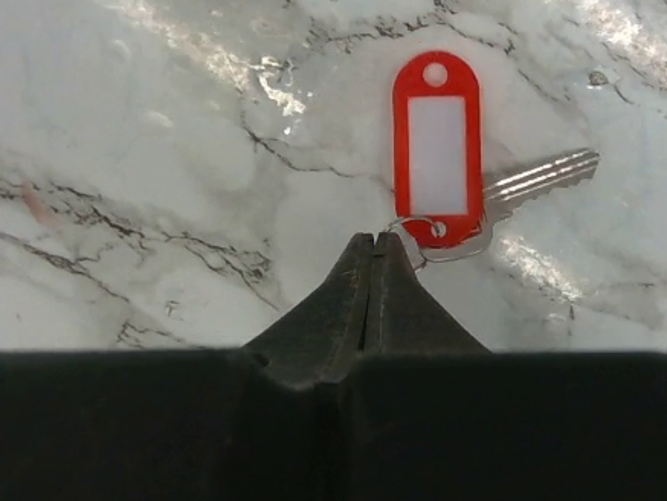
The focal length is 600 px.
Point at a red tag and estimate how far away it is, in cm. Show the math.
Pixel: (435, 89)
Edges: (434, 52), (440, 246)
Span in pixels = sqrt((440 - 434)**2 + (246 - 52)**2) = 194 px
Actual span ~ 5.0 cm
Distance from the camera = focal length * actual span / span in pixels = 600 * 5.0 / 194 = 15.5 cm
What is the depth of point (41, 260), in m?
0.18
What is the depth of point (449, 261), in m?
0.17
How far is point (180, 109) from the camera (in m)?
0.16
